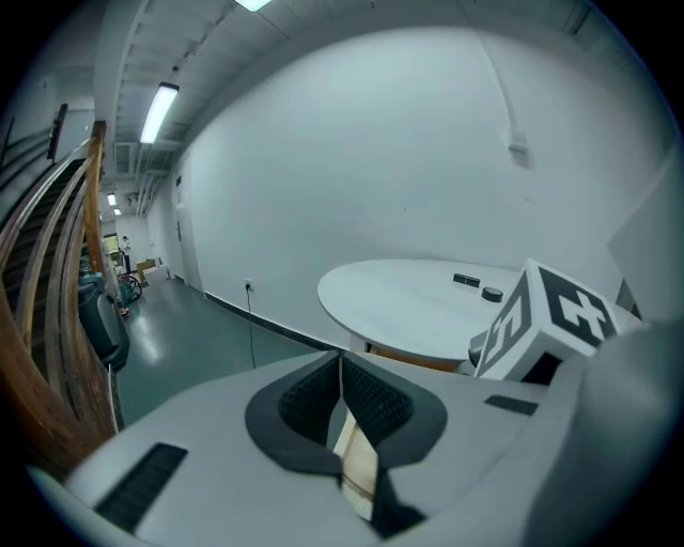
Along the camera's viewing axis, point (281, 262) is 108.1 centimetres out.
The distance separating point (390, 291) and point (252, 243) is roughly 118.2 centimetres.
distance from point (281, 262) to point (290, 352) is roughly 68.3 centimetres
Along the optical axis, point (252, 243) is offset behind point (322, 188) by 35.3 centimetres.
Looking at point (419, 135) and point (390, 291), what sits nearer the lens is point (390, 291).
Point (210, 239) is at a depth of 151.0 centimetres.
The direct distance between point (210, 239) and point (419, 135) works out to 206.7 centimetres.
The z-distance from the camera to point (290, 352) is 113.6 centimetres.
